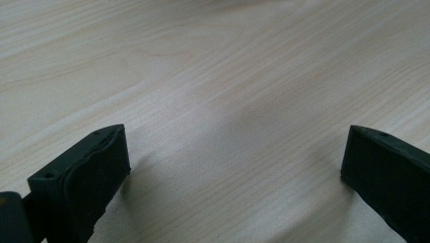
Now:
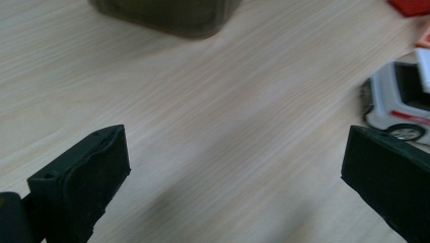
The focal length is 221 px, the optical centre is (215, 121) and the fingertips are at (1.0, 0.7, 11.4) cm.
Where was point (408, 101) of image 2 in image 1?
out of view
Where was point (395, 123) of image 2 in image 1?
out of view
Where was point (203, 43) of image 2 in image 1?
[292, 1]
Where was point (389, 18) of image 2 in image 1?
out of view
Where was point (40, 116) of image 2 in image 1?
[117, 68]
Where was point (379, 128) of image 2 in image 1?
out of view
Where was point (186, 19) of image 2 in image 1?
out of view
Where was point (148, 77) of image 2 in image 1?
[233, 34]
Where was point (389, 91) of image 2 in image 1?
out of view
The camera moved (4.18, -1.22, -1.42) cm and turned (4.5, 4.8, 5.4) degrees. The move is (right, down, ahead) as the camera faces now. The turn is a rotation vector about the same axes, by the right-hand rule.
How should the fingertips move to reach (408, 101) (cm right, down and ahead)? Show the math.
Match in image 1: out of view, so can't triangulate
Estimated depth ≈ 11.2 cm
Right of the camera = (x - centre x) × depth / focal length = (408 - 215) × 11.2 / 221 = 9.8 cm
Down from the camera = (y - centre y) × depth / focal length = (101 - 121) × 11.2 / 221 = -1.0 cm
Offset = (right, down, depth) - fingertips = (9.8, -1.0, 11.2) - (1.0, 0.7, 11.4) = (8.8, -1.7, -0.2) cm
If I closed now, would that point be between the fingertips? no
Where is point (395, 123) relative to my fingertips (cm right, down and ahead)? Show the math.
Match in image 1: out of view, so can't triangulate
Estimated depth ≈ 12.0 cm
Right of the camera = (x - centre x) × depth / focal length = (395 - 215) × 12.0 / 221 = 9.8 cm
Down from the camera = (y - centre y) × depth / focal length = (123 - 121) × 12.0 / 221 = 0.1 cm
Offset = (right, down, depth) - fingertips = (9.8, 0.1, 12.0) - (1.0, 0.7, 11.4) = (8.8, -0.6, 0.6) cm
If I closed now, would that point be between the fingertips? no
